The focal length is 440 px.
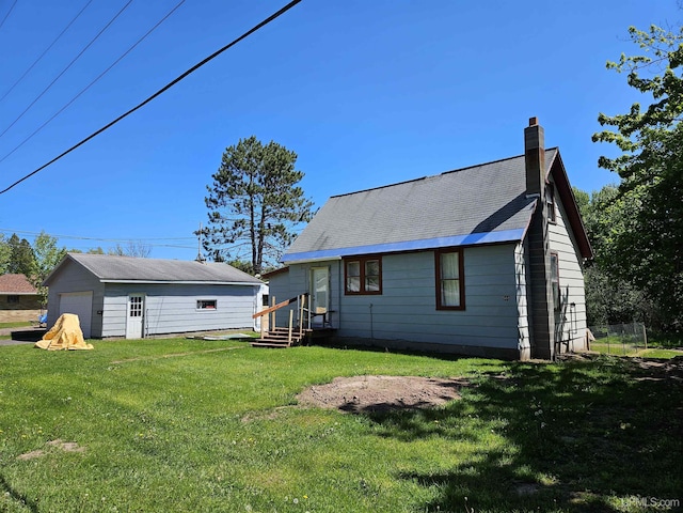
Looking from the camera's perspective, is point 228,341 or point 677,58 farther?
point 228,341

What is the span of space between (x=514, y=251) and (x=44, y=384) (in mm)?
11926

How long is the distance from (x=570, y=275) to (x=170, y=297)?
1925cm

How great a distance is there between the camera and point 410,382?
28.4 ft

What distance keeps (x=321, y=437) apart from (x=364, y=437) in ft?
1.78

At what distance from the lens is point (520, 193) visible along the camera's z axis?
1404 cm

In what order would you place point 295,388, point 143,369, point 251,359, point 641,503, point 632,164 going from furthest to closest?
point 632,164
point 251,359
point 143,369
point 295,388
point 641,503

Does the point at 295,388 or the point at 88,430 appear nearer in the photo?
the point at 88,430

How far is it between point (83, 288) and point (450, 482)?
23.4m

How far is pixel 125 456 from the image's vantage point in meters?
5.05

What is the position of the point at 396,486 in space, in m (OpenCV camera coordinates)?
(0.52, 2.17, 4.18)

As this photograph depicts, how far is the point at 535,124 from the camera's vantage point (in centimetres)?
1370

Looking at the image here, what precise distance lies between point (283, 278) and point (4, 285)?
33854mm

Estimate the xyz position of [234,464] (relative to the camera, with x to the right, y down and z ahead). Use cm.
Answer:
(-117, 226, 481)

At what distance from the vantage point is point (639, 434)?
5.49 m

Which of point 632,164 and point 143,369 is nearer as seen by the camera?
point 143,369

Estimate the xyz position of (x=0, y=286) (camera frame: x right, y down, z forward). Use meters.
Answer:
(-30.19, 2.69, 39.22)

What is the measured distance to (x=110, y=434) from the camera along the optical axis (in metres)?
5.88

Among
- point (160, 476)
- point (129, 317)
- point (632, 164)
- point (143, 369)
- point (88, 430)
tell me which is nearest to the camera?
point (160, 476)

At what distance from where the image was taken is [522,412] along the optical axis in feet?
21.7

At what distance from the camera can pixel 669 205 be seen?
8164 mm

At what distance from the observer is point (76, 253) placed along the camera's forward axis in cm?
2402

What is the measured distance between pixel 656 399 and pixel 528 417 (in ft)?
7.94
